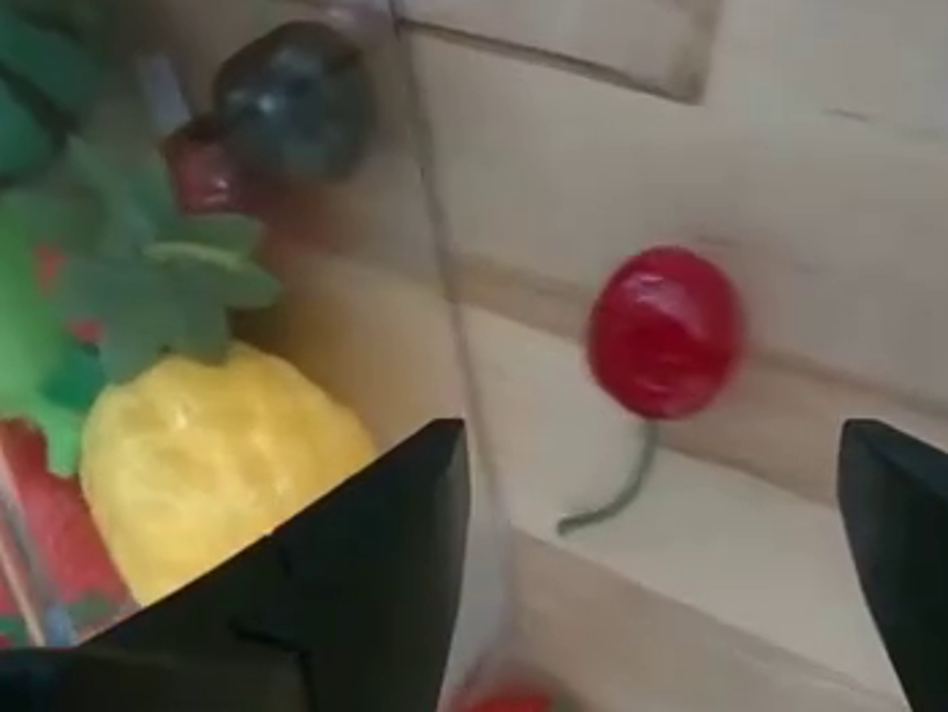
**Question:** How far does the hand need to go straight ahead to be even with the red cherry at (666, 330)? Use a full sentence.
**Answer:** Looking down the gripper's axis, the fingertips are behind the red cherry at (666, 330) by 20 mm.

**Question:** For a straight-on approach to the red cherry at (666, 330), what lateral and vertical repositioning does the gripper need first? Use a full sentence.
**Answer:** Aiming the tool tip at the red cherry at (666, 330) without moving forward requires 1 mm to the left and 9 mm up.

